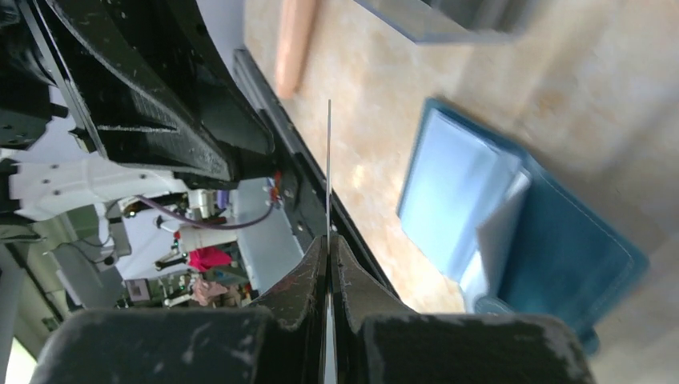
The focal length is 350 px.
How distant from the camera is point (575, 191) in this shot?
0.163 meters

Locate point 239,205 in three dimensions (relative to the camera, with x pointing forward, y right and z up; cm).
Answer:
(94.5, -27.5, -3.0)

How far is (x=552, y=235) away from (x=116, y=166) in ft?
1.611

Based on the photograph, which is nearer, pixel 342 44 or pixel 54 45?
pixel 54 45

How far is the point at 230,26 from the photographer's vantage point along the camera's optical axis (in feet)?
2.285

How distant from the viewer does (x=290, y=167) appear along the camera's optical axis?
1.655 feet

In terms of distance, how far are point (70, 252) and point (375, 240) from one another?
762 millimetres

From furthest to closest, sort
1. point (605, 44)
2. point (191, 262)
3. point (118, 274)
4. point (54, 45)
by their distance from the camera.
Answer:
point (191, 262) → point (118, 274) → point (54, 45) → point (605, 44)

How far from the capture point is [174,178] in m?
0.472

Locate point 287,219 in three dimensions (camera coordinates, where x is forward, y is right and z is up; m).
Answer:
(0.571, -0.087, -0.042)

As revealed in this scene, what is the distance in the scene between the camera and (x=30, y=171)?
43.1cm

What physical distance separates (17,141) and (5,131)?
0.020 meters

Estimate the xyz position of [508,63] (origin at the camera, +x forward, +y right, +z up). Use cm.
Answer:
(18.3, 9.0, 7.0)

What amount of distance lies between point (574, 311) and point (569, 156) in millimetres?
78

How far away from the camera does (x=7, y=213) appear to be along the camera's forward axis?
1.329ft

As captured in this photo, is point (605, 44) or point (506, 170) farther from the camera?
point (506, 170)

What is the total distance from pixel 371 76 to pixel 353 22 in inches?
2.21

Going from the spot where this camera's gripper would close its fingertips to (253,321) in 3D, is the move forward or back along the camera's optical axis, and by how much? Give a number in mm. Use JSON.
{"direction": "back", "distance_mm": 116}

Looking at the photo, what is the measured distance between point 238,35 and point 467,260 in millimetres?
687

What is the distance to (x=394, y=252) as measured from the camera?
0.312 meters

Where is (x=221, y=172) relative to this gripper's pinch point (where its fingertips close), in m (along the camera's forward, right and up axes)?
(0.031, -0.058, 0.032)

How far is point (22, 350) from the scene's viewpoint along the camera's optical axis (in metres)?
3.773

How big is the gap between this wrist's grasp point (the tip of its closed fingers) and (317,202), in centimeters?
30.5

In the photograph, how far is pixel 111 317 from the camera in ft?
0.108

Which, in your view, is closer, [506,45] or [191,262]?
[506,45]

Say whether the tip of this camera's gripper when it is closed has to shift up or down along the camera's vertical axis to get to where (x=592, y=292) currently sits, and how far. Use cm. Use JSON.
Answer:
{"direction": "down", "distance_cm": 2.6}

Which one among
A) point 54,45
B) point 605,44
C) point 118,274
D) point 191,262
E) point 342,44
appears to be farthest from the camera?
point 191,262
